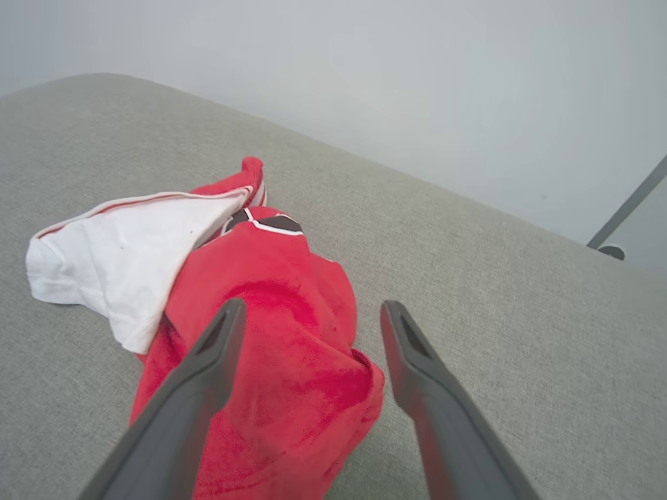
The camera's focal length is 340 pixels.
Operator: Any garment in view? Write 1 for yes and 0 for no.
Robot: 1
